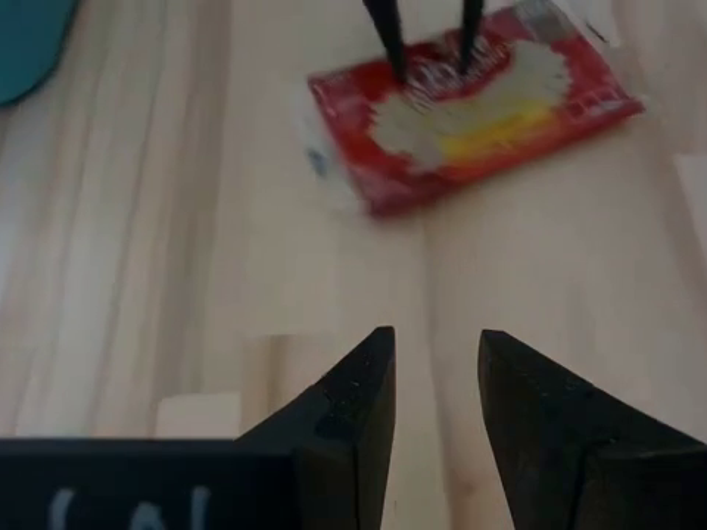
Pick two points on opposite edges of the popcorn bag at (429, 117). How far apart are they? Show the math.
Physical span: about 17.3 cm
Edges: (311, 160), (601, 57)
Span in the image = sqrt((601 - 311)^2 + (160 - 57)^2) = 308 px
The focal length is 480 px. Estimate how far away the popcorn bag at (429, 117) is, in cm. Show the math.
Depth = focal length * physical span / span in the image = 480 * 17.3 / 308 = 27.0 cm
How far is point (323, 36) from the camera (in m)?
0.306
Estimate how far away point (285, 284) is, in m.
0.241
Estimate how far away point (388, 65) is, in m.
0.275
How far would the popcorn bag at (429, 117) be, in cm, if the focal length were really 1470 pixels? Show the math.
Depth = focal length * physical span / span in the image = 1470 * 17.3 / 308 = 82.6 cm
